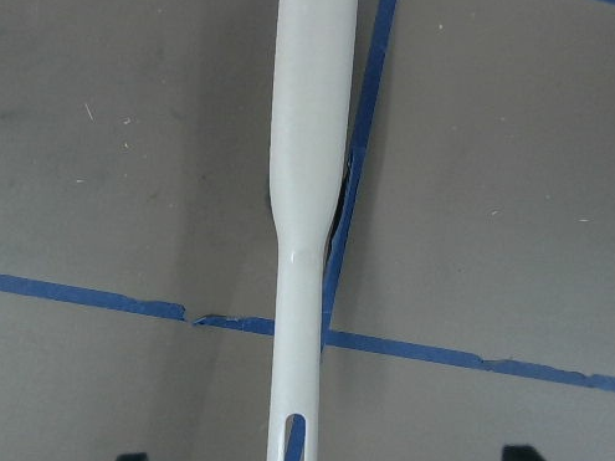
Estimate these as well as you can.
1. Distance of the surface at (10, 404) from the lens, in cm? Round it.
Somewhere near 33 cm.
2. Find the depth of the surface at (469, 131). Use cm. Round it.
It's roughly 35 cm from the lens.
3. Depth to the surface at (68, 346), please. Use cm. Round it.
33 cm from the camera.
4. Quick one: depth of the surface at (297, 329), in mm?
Maybe 287 mm.
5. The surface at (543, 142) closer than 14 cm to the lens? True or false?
False
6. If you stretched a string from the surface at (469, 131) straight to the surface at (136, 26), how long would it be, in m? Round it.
About 0.20 m apart.
